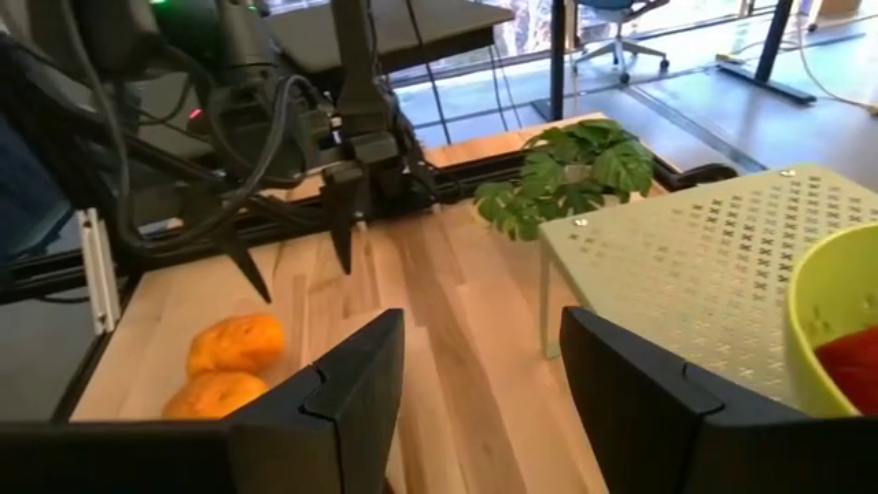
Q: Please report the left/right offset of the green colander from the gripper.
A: Right by 0.15 metres.
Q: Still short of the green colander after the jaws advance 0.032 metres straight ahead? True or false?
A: True.
